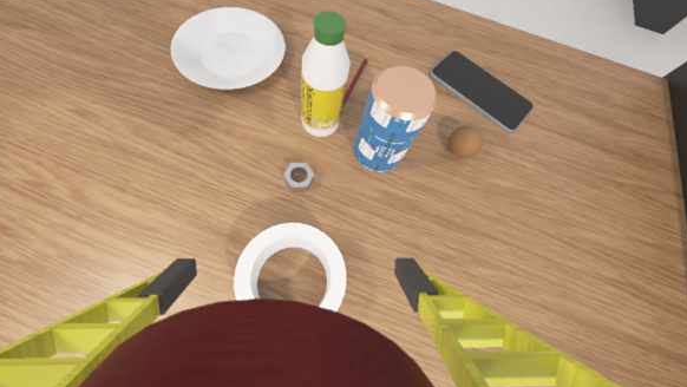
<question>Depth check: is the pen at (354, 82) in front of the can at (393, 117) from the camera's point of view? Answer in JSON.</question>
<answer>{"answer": false}</answer>
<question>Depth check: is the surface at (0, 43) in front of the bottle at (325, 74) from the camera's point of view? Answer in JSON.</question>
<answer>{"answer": false}</answer>
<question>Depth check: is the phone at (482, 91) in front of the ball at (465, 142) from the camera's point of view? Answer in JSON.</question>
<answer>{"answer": false}</answer>
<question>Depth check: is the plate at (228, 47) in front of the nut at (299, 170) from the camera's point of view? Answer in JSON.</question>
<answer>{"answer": false}</answer>
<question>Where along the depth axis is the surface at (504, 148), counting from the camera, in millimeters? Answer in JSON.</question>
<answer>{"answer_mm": 429}</answer>
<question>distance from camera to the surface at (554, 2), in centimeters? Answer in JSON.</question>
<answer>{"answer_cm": 172.8}</answer>
